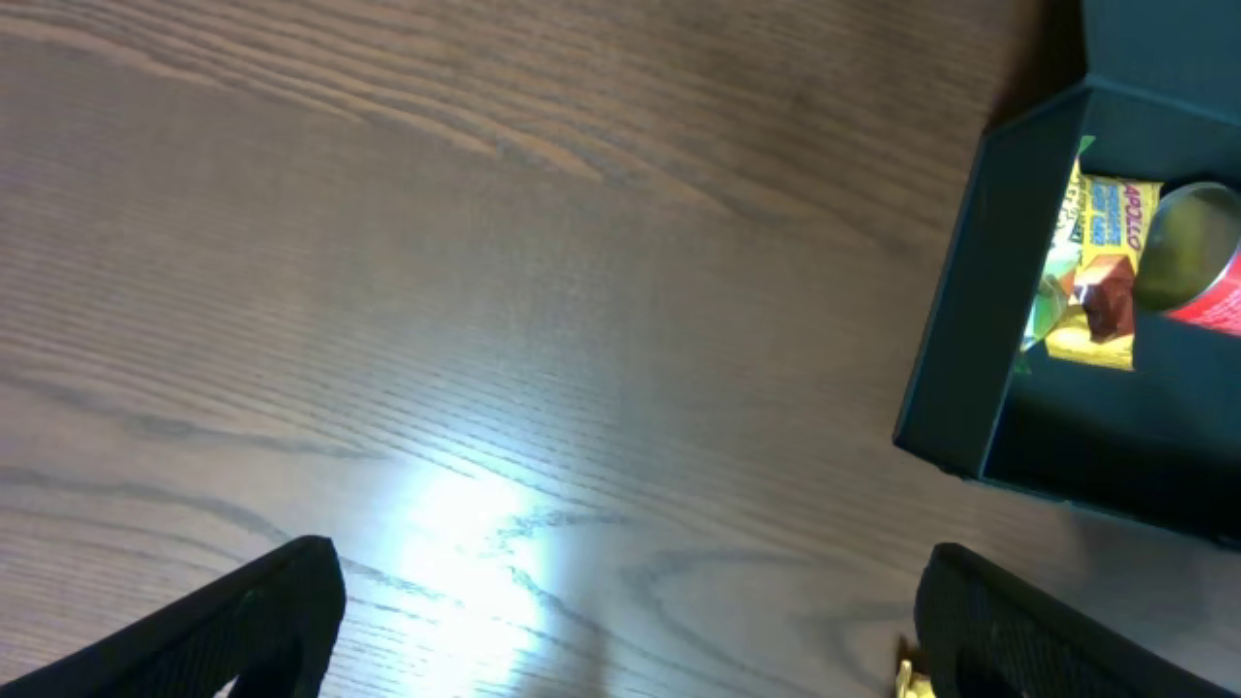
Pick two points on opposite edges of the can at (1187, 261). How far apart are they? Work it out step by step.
Real span ≈ 7.0 cm
Edges: (1187, 187), (1187, 322)
Apparent span = 322 - 187 = 135 px
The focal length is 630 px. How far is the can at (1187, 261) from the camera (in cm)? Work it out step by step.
Distance from the camera = focal length * real span / apparent span = 630 * 7.0 / 135 = 32.7 cm
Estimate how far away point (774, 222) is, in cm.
35.3
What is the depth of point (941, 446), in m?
0.311
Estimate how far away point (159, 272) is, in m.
0.356
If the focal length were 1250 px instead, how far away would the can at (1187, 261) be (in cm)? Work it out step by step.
Distance from the camera = focal length * real span / apparent span = 1250 * 7.0 / 135 = 64.8 cm
